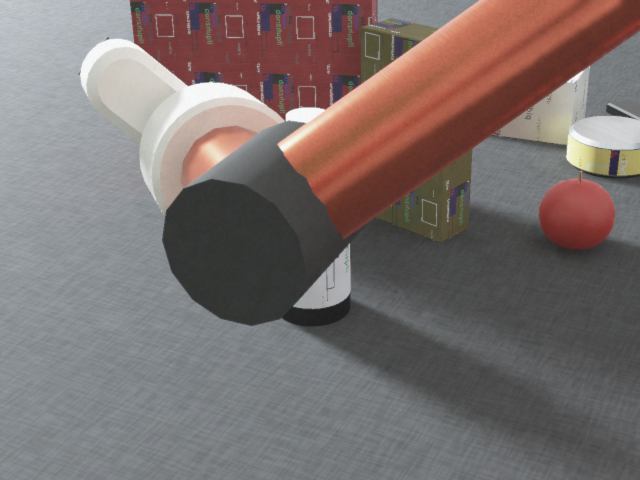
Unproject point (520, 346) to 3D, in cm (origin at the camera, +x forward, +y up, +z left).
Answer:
(70.7, -7.4, -14.0)

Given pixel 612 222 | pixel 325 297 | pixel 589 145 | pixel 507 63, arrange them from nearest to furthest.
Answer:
1. pixel 507 63
2. pixel 325 297
3. pixel 612 222
4. pixel 589 145

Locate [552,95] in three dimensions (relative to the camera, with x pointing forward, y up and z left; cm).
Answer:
(102.3, 14.6, -23.4)

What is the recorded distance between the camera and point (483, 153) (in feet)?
3.362

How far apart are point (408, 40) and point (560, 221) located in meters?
0.187

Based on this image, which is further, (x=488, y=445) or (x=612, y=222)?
(x=612, y=222)

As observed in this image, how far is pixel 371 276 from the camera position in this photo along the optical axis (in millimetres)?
801

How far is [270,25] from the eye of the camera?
864 mm

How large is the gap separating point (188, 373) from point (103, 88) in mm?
279

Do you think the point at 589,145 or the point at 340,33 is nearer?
the point at 340,33

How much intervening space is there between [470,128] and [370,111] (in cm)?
3.6

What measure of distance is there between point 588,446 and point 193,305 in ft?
1.019

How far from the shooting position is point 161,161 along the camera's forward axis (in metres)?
0.427

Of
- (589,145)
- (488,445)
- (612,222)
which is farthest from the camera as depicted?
(589,145)

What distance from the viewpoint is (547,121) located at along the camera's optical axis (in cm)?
103.6

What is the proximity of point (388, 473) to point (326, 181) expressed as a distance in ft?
0.942

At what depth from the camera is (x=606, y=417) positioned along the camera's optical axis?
63.3 cm

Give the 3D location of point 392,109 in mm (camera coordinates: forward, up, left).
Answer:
(351, 45, -25)

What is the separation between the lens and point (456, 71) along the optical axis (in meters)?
0.350

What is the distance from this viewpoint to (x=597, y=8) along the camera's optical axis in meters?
0.349

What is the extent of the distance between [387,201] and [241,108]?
97 millimetres

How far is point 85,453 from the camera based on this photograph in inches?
24.10

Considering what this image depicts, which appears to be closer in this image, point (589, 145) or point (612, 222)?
point (612, 222)
